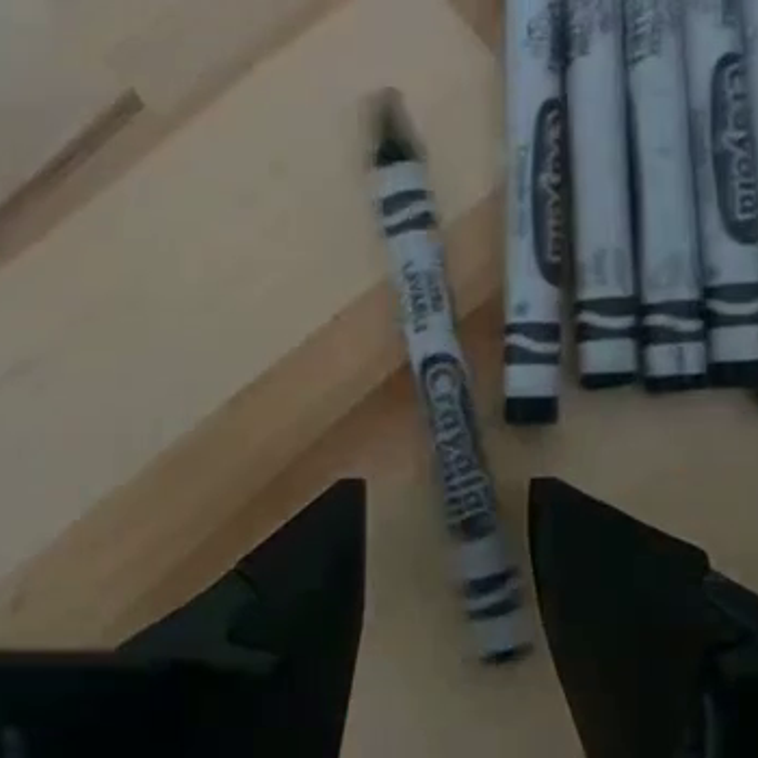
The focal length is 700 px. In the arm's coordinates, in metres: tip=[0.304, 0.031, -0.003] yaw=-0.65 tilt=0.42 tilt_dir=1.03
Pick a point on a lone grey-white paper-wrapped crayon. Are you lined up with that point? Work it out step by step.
Lone grey-white paper-wrapped crayon: at (438, 371)
Going straight down, the gripper lands at: (461, 517)
Error right in the image ~ -0.003 m
Error up in the image ~ 0.023 m
Image right, in the arm's axes = (cos(yaw), sin(yaw)) = (cos(-0.65), sin(-0.65)) = (0.796, -0.605)
Image up, in the arm's axes = (-sin(yaw), cos(yaw)) = (0.605, 0.796)
Move = error right * image right + error up * image up = -0.003 * (0.796, -0.605) + 0.023 * (0.605, 0.796) = (0.012, 0.020) m
New position = tip + move = (0.304, 0.031) + (0.012, 0.020) = (0.316, 0.051) m
Length of the move = sqrt(0.012**2 + 0.020**2) = 0.023 m
Lined up (within 0.02 m)? 0.023 >= 0.02, so no
